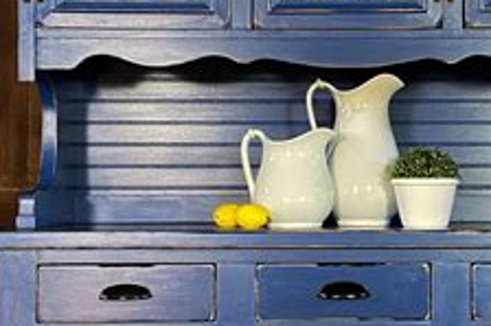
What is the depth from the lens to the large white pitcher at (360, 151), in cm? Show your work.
Edges: (378, 74), (378, 229)
Physical size across the line of sight ≈ 35.6 cm
Size in pixels = 229 − 74 = 155 px
Focal length ≈ 1390 px
Depth = focal length × physical size ÷ size in pixels = 1390 × 35.6 ÷ 155 = 319.3 cm
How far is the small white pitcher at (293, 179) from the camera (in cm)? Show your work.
Edges: (308, 130), (308, 230)
Physical size across the line of sight ≈ 22.5 cm
Size in pixels = 230 − 130 = 100 px
Depth = focal length × physical size ÷ size in pixels = 1390 × 22.5 ÷ 100 = 312.8 cm
